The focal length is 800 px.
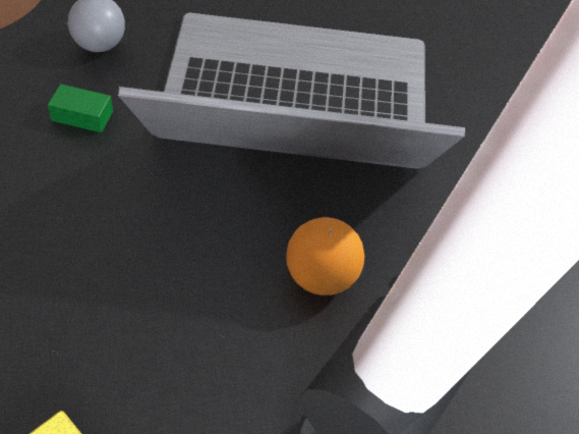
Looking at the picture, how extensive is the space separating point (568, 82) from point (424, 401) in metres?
0.275

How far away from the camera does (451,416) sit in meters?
0.721

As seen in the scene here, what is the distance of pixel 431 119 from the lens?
941 millimetres

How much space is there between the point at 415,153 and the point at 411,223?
8.1cm

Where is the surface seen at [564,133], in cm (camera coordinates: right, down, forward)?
(9.9, -3.0, 28.9)

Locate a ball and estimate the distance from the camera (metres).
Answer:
(96, 22), 0.918 metres

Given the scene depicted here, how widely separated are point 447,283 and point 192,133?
20.05 inches

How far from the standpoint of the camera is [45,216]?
81.8cm

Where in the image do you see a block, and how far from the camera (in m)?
[80,108], 0.875 m

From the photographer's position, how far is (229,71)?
94.8 cm

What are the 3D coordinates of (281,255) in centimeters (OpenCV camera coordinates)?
(-0.8, 3.9, 81.1)

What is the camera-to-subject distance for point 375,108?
929mm

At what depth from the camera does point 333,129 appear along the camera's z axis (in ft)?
2.423

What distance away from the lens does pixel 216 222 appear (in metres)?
0.829

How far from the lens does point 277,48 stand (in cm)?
97.8
